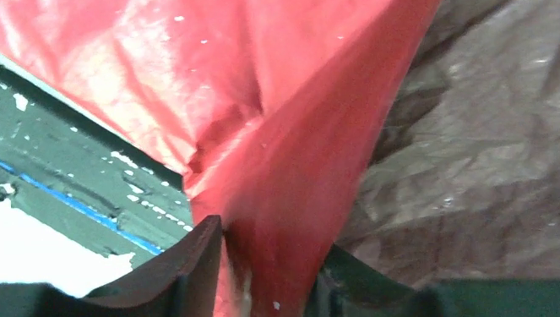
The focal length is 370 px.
the spot at (511, 166) distance from lens: 0.128 meters
the spot at (511, 166) → the spot at (102, 112) length: 0.153 meters
the spot at (490, 22) depth: 0.104 meters
farther object (the spot at (414, 194) | the spot at (532, 78)): The spot at (414, 194)
further back: the spot at (38, 219) or the spot at (102, 112): The spot at (38, 219)
camera depth of the spot at (57, 171): 0.199 meters
